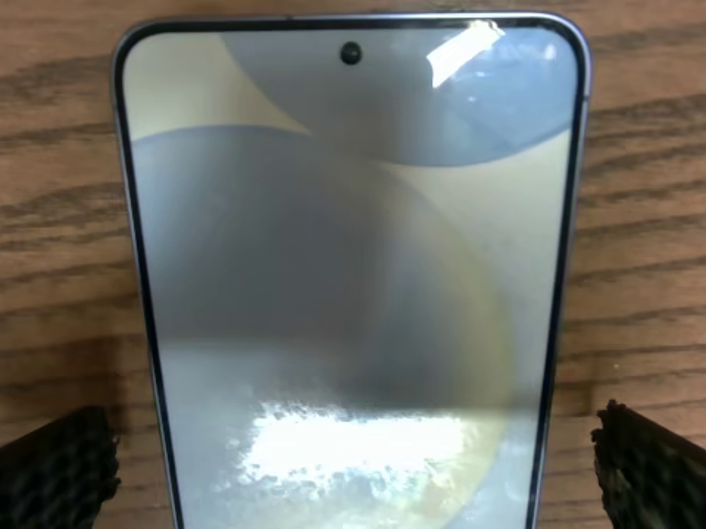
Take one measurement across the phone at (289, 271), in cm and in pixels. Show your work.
Real size ≈ 8.1 cm
Endpoints: (138, 271), (564, 271)
Size in pixels = 564 − 138 = 426 px
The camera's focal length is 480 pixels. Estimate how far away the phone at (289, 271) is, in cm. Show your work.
Depth = focal length × real size ÷ size in pixels = 480 × 8.1 ÷ 426 = 9.1 cm
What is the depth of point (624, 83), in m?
0.08
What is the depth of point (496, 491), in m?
0.11
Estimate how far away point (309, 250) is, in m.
0.09
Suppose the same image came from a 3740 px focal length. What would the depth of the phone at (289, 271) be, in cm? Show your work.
Depth = focal length × real size ÷ size in pixels = 3740 × 8.1 ÷ 426 = 71.1 cm
